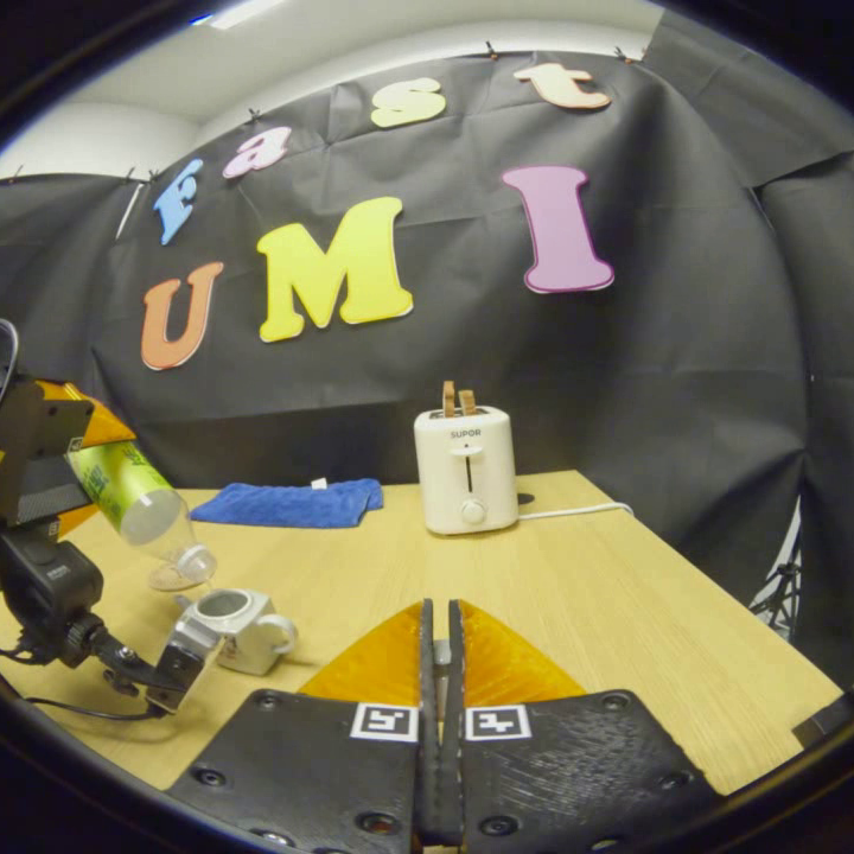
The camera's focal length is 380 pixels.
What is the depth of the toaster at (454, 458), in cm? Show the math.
Real size: about 12.2 cm
Opposite edges: (418, 462), (512, 452)
Size in the image = sqrt((512 - 418)^2 + (462 - 452)^2) = 95 px
Distance = focal length * real size / size in the image = 380 * 12.2 / 95 = 48.8 cm
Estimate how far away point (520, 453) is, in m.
0.731
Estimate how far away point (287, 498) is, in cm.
64.3
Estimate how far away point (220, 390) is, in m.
0.773
